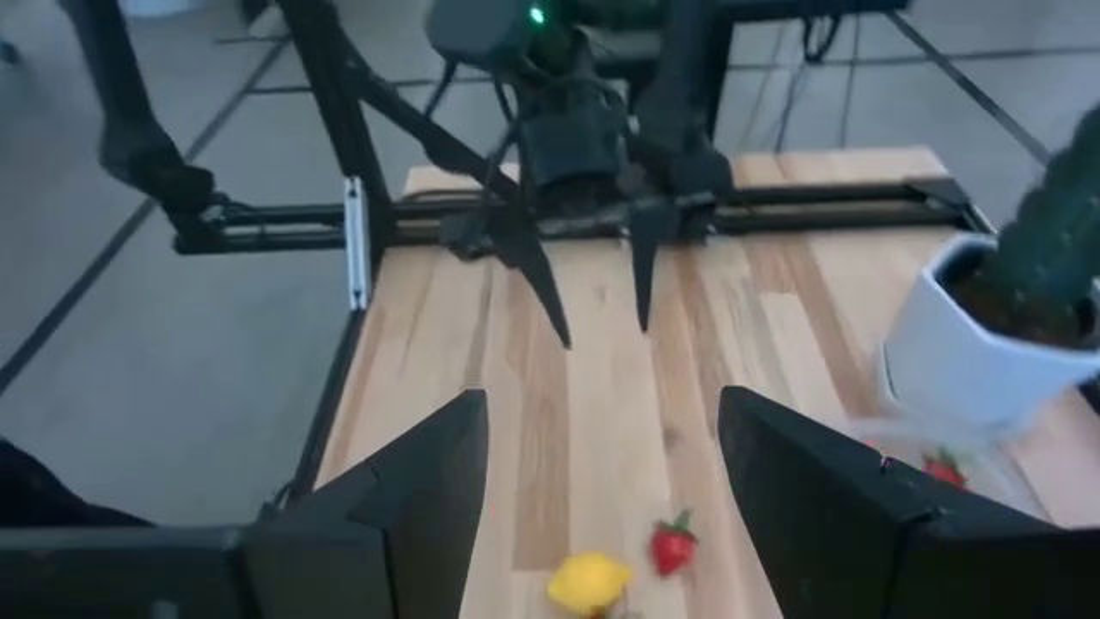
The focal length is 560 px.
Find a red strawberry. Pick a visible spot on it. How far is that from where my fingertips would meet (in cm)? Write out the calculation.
Where the fingertips would meet: at (606, 408), depth ≈ 10.9 cm
Red strawberry: at (674, 540), depth ≈ 43.0 cm
Forward = object depth - fingertip depth = 43.0 - 10.9 = 32.1 cm
Right of the fingertips ≈ 8.4 cm
Down from the fingertips ≈ 15.6 cm
Distance = √(forward² + right² + down²) = √(32.1² + 8.4² + 15.6²) = 36.7 cm
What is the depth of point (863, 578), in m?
0.064
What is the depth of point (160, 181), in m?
0.647
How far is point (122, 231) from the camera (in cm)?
214.8
